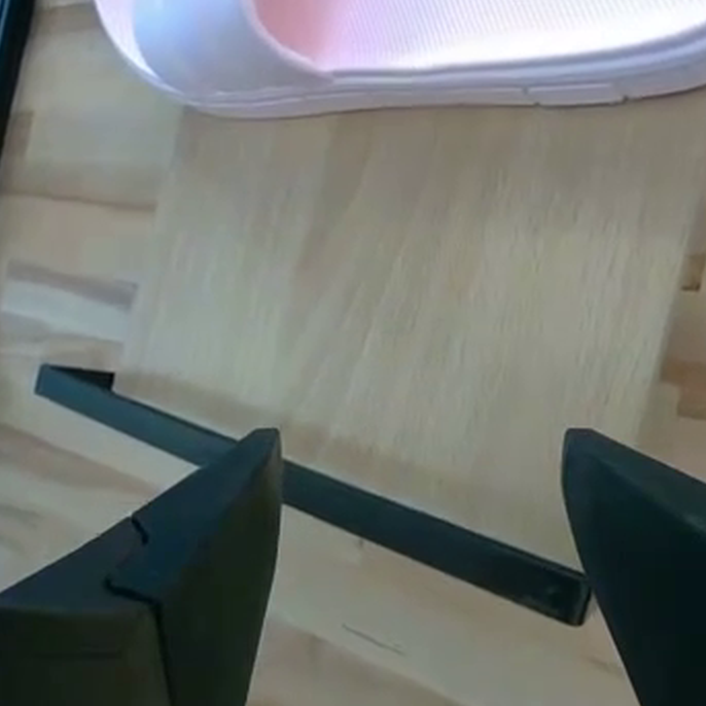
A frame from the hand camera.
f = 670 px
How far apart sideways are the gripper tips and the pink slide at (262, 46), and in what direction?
4.4 centimeters to the left

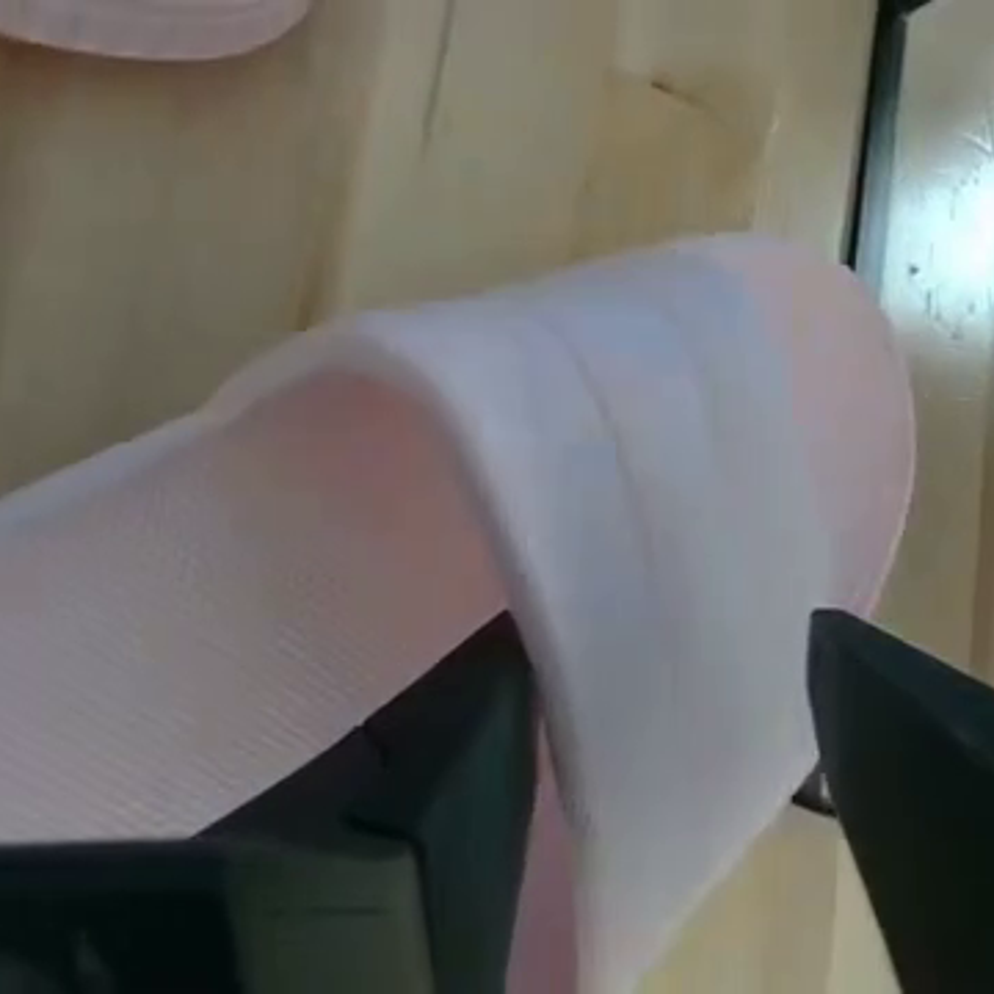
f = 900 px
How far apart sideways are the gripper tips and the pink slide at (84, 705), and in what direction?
8.1 centimeters to the left

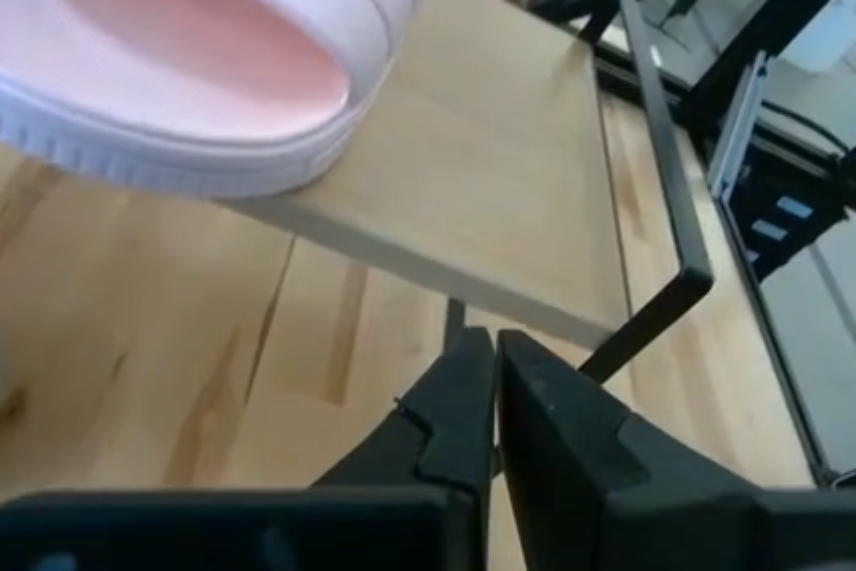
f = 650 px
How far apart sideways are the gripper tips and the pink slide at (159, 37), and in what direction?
7.5 centimeters to the left

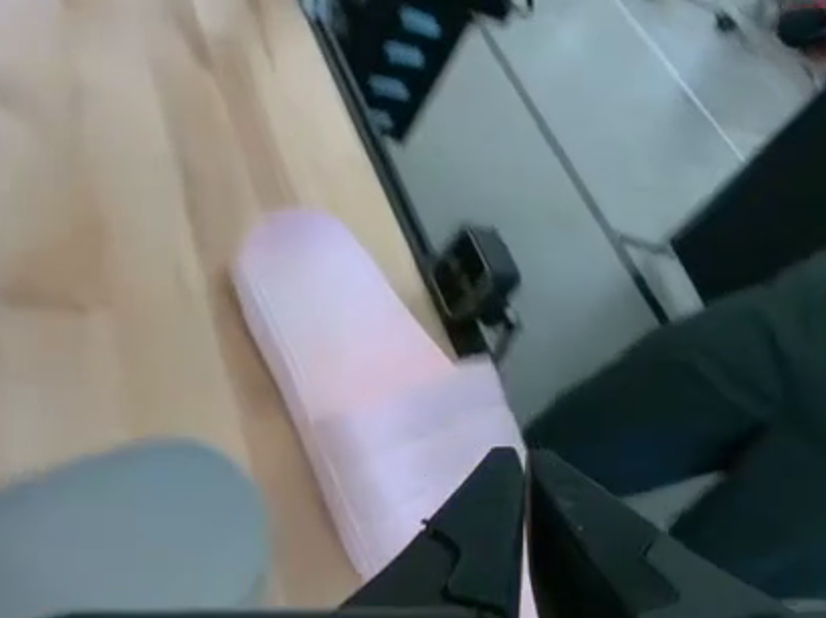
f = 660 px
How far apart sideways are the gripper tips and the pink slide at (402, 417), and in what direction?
4.0 centimeters to the left

